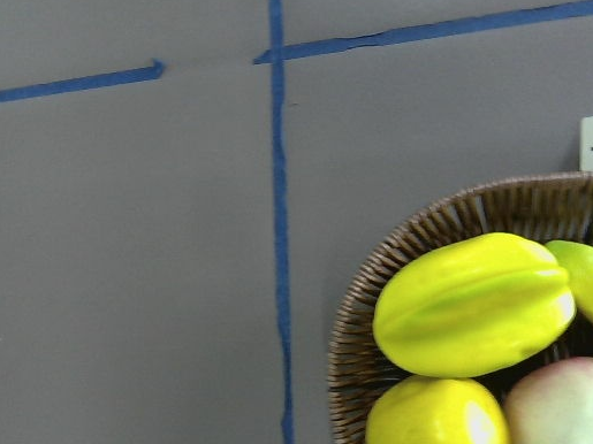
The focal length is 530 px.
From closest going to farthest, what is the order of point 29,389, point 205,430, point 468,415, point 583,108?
point 468,415 < point 583,108 < point 205,430 < point 29,389

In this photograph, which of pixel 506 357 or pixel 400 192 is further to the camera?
pixel 400 192

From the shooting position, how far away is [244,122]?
38.1 centimetres

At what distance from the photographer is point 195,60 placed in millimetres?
394

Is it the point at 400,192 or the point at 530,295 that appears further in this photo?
the point at 400,192

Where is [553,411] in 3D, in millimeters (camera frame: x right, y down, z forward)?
(122, 90, 255)

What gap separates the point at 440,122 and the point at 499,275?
4.83 inches

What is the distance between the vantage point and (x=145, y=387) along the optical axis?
1.257 ft

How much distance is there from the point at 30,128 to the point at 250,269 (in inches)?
8.54

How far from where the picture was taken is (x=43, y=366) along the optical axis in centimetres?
40.3

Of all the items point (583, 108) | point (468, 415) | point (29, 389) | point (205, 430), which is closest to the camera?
point (468, 415)

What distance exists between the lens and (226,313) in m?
0.374

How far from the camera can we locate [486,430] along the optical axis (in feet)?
0.850

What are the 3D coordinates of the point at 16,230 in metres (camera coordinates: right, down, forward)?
(-0.224, 0.007, 0.417)

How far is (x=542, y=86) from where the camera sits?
1.116 ft

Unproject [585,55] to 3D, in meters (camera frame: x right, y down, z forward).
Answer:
(0.177, -0.102, 0.336)

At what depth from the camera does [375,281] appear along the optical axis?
311 millimetres

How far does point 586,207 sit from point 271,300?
0.200 metres

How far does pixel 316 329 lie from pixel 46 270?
0.217 meters

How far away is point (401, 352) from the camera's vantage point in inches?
11.10

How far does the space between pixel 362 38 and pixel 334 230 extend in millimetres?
132

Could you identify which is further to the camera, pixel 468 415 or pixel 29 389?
pixel 29 389

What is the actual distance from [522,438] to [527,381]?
0.102 feet
